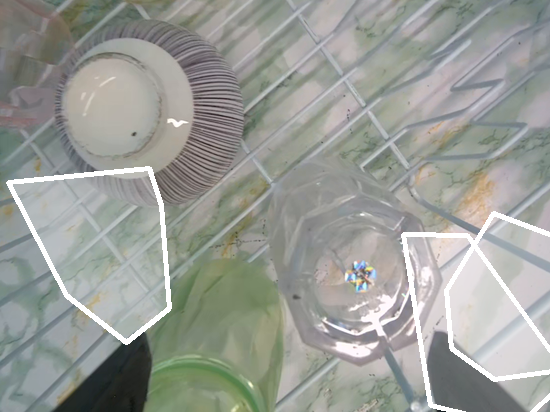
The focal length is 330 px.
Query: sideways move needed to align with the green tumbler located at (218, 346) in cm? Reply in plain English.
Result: 2.9 centimetres left, roughly.
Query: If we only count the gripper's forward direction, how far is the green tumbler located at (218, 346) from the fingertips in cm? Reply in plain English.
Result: 3.5 centimetres along the approach axis.
